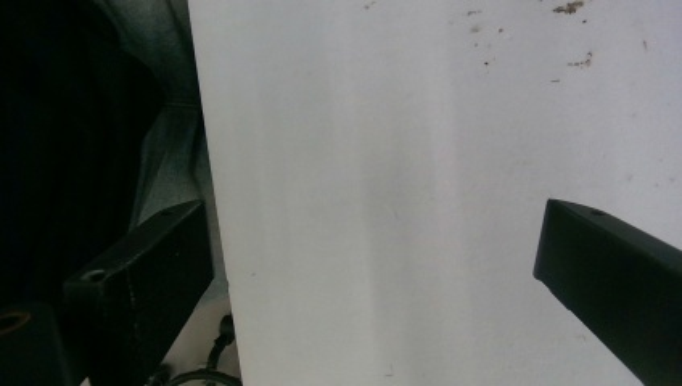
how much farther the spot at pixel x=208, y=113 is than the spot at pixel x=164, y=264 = 6.3 inches
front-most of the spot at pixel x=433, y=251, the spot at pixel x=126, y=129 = the spot at pixel x=433, y=251
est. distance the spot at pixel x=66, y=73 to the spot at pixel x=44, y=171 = 3.3 inches
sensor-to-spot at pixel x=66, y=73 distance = 11.3 inches
